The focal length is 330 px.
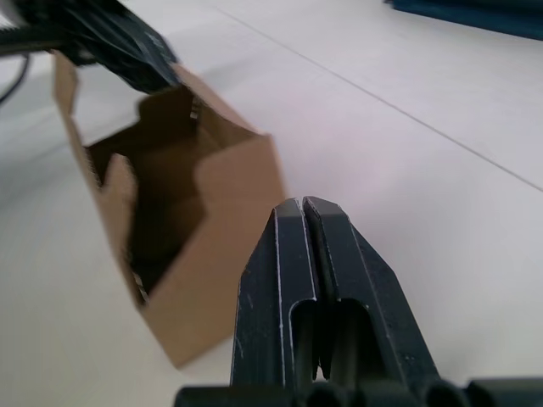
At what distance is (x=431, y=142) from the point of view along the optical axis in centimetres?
26.5

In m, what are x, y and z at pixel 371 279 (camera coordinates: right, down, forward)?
(0.019, 0.015, 0.064)

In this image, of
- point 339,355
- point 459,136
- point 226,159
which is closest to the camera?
point 339,355

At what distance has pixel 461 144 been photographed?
26.1 cm

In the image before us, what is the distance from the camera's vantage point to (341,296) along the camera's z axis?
6.0cm

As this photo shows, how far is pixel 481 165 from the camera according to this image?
24.3cm

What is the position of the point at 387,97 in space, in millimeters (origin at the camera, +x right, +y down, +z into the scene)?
(110, -99, 316)

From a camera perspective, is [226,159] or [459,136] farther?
[459,136]

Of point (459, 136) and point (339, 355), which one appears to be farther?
point (459, 136)

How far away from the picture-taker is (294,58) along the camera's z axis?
0.380 m

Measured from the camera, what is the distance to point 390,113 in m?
0.297

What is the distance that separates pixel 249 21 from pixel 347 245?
0.461m

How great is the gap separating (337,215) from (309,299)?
2.4cm

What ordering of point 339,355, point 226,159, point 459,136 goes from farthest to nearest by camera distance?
point 459,136
point 226,159
point 339,355

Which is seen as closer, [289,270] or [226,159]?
[289,270]

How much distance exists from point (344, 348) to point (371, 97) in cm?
29.7

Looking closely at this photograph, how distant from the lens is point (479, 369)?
146mm

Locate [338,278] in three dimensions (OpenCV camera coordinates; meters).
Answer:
(0.012, 0.014, 0.062)

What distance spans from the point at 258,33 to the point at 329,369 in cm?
43.8

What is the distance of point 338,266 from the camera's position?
2.53 inches

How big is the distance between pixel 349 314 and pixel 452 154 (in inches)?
9.30

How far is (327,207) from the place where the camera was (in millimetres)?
82

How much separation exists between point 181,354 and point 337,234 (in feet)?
0.367
